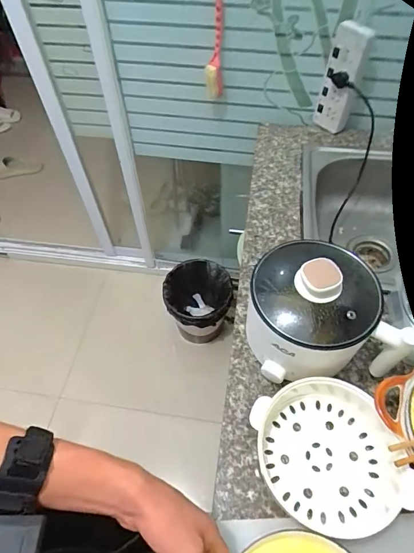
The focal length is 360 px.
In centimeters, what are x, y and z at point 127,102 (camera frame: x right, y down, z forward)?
(-21.8, -47.9, 99.9)

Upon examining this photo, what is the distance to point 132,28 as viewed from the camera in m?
0.837

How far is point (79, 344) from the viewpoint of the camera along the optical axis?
1.587m

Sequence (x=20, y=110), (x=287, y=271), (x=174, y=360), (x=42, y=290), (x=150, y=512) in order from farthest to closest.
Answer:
1. (x=20, y=110)
2. (x=42, y=290)
3. (x=174, y=360)
4. (x=287, y=271)
5. (x=150, y=512)

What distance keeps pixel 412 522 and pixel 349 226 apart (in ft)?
2.101

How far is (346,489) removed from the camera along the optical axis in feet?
1.493

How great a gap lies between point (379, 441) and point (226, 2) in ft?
2.872

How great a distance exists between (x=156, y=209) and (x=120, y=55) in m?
0.968

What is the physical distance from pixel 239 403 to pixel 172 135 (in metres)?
0.796

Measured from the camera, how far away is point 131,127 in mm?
1062

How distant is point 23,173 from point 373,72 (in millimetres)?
1896

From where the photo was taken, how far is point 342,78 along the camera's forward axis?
80.3cm

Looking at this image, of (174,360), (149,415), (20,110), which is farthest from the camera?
(20,110)

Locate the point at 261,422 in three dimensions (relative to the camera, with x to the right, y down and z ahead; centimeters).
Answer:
(6.7, 17.9, 44.6)

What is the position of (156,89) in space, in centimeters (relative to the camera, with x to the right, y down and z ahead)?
(-13.2, -48.8, 94.6)

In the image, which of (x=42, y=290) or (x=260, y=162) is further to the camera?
(x=42, y=290)

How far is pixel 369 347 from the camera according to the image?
1.888 ft

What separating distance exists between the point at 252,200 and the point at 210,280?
0.648 m

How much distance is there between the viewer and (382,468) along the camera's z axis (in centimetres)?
46.1

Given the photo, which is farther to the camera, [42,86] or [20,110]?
[20,110]

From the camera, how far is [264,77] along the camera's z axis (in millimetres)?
889

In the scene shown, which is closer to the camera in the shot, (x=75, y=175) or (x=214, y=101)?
(x=214, y=101)

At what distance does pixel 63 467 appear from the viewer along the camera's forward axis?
0.302 m
